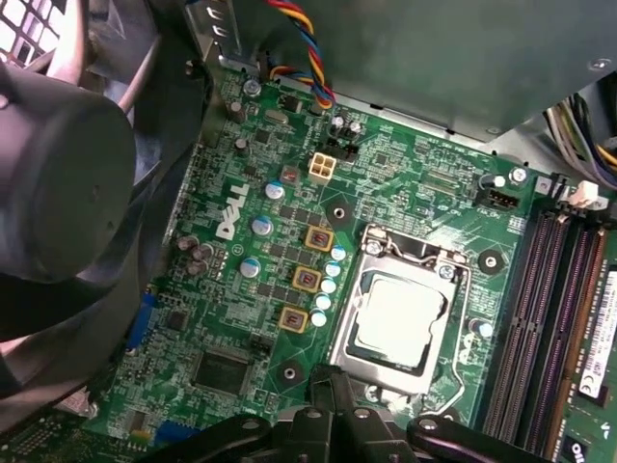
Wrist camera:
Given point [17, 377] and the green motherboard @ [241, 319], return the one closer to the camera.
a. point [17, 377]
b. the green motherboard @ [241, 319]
a
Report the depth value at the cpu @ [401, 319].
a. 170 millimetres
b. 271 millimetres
a
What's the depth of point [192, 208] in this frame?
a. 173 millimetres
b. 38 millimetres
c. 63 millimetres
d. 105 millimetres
a
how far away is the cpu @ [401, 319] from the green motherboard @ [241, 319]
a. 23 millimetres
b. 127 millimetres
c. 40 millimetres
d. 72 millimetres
d
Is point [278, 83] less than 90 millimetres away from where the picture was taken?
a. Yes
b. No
b
